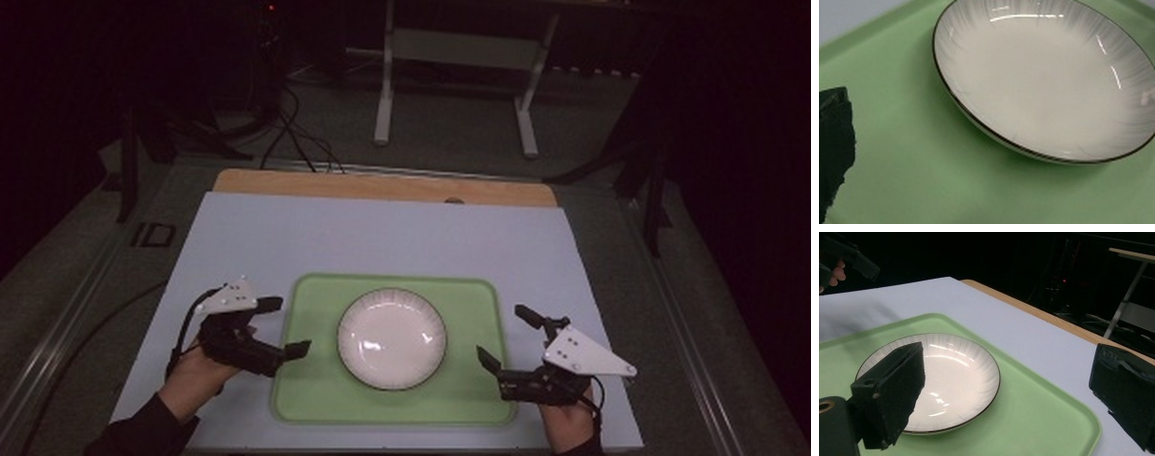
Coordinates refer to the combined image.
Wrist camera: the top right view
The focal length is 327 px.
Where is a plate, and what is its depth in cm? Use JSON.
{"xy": [1044, 71], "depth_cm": 27.4}
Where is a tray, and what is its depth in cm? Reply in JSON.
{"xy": [962, 209], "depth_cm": 19.2}
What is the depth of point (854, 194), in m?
0.18
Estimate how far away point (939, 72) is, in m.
0.21
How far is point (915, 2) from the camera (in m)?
0.29
